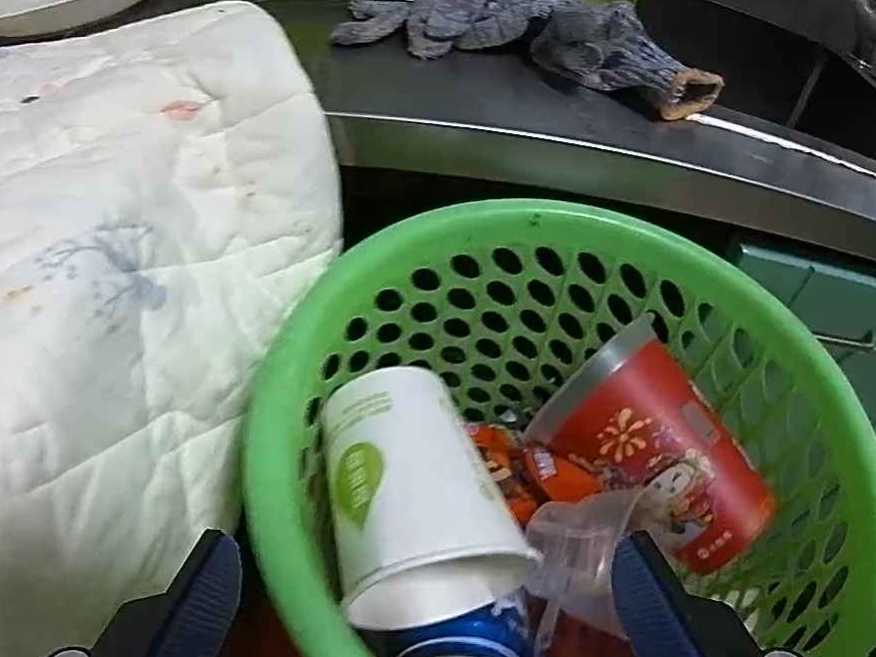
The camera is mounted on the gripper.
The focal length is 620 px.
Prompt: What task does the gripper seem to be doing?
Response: Picking up or dropping off trash

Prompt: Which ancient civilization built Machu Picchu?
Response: The Inca civilization built Machu Picchu.

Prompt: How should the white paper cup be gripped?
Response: Gently, so it isn't crushed

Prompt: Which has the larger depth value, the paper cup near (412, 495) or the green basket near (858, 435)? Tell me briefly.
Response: The green basket is the more distant one.

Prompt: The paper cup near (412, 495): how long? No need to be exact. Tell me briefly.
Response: Roughly 10 cm at its longest.

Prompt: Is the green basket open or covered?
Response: The green basket is open at the top.

